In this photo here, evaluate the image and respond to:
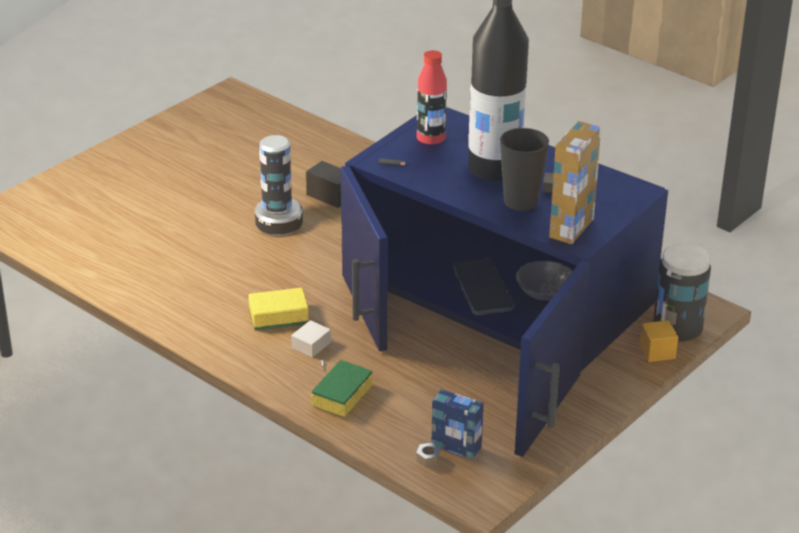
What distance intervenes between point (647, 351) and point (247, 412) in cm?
135.6

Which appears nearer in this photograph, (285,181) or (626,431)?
(285,181)

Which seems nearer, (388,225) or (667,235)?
(388,225)

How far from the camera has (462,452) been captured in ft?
8.47

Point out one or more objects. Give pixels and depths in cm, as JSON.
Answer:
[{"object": "can", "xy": [279, 221], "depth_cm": 304.4}, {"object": "nut", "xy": [426, 451], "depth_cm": 258.4}]

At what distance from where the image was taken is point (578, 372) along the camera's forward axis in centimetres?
272.6

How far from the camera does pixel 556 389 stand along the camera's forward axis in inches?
98.91

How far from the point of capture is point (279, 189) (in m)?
3.03

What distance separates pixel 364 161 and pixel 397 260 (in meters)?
0.21

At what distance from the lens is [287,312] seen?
2829 mm

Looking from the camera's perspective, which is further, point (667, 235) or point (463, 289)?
point (667, 235)

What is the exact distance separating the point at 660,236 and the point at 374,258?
1.569 feet

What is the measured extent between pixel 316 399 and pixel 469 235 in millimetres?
518

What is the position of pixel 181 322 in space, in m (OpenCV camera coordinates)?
(-0.358, 0.092, 2.853)

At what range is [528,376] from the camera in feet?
8.18

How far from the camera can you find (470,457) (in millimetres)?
2579

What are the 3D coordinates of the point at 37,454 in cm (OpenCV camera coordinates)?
(-78.5, 40.8, 376.7)

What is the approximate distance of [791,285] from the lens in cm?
431.1
